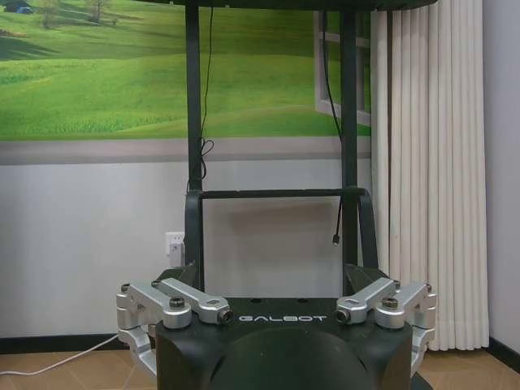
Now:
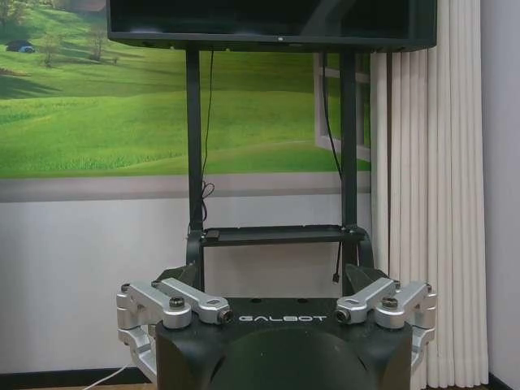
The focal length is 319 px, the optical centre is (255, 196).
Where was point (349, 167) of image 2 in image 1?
[349, 130]
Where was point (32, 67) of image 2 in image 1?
[31, 28]
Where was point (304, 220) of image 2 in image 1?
[304, 185]
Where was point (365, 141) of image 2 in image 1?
[365, 106]
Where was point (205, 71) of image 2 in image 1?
[205, 34]
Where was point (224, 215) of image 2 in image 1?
[224, 179]
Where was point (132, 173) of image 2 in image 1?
[131, 136]
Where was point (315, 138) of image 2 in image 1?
[315, 102]
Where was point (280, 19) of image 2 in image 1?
out of view
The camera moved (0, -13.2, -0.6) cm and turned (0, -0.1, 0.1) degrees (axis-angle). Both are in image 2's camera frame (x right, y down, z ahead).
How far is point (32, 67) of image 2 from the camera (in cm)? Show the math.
Same point in image 1: (31, 28)
Lens distortion: small
Without the rotation = (31, 28) rotated by (0, 0.1, -0.1) degrees = (32, 29)
Shift in y = 29 − 67 = -38 px
Pixels from centre = 29 − 196 = -167 px
Depth = (focal length × move down − pixels from centre × move ahead) / shift = (319 × (-13.2) − (-167) × (-0.6)) / (-38) = (-4210.8 − 100.2) / (-38) = -4311 / (-38) = 113.4 cm
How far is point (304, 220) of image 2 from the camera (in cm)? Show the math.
Same point in image 1: (304, 185)
Lens distortion: small
Without the rotation = (304, 185) rotated by (0, 0.1, -0.1) degrees = (305, 185)
Shift in y = 185 − 220 = -35 px
Pixels from centre = 185 − 196 = -11 px
Depth = (focal length × move down − pixels from centre × move ahead) / shift = (319 × (-13.2) − (-11) × (-0.6)) / (-35) = (-4210.8 − 6.6) / (-35) = -4217.4 / (-35) = 120.5 cm
